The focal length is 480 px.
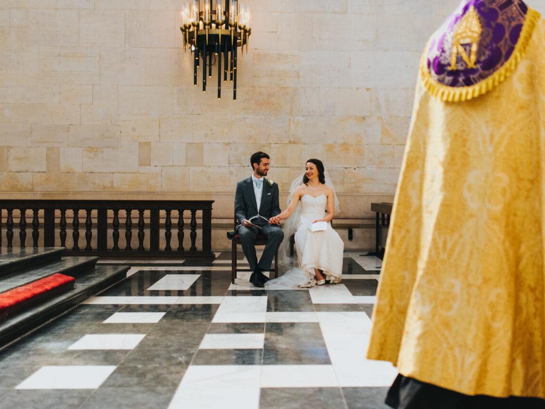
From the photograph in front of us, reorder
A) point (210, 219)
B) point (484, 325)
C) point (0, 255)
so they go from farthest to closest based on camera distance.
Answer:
1. point (210, 219)
2. point (0, 255)
3. point (484, 325)

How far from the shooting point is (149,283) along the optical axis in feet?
16.9

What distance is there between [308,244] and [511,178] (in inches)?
141

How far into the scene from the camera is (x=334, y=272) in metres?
5.07

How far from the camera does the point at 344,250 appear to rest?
7.90m

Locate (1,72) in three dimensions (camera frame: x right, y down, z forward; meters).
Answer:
(-4.47, -2.17, 7.89)

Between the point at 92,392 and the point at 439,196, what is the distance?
181cm

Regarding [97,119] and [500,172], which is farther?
[97,119]

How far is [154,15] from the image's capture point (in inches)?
312

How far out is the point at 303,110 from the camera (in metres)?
7.99

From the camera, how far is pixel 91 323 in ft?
11.6

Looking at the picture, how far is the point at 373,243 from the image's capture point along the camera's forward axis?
7.95 meters

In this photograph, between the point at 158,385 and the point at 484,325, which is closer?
the point at 484,325

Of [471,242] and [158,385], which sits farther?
[158,385]

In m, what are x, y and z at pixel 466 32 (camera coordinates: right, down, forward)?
(0.67, -0.59, 1.63)

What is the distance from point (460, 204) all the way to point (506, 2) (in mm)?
710

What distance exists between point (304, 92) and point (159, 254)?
11.7 feet

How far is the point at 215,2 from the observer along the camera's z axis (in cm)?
736

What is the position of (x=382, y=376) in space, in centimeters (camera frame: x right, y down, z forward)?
(57, 89, 246)

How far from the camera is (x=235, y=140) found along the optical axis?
7956 mm

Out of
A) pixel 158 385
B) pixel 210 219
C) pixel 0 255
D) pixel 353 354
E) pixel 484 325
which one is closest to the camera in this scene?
pixel 484 325

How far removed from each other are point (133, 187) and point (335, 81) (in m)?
3.83

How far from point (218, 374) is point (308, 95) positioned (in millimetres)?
6203
